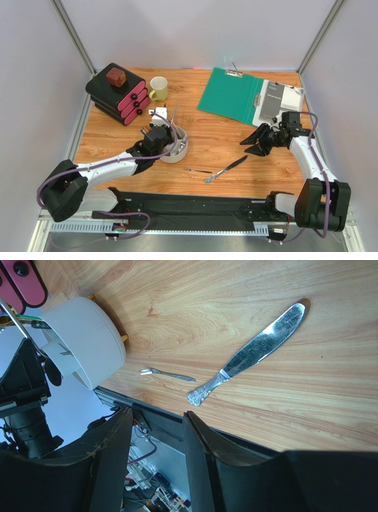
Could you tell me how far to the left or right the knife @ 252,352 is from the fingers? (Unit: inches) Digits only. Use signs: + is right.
+3.4
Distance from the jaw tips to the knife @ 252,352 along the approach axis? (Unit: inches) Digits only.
2.9
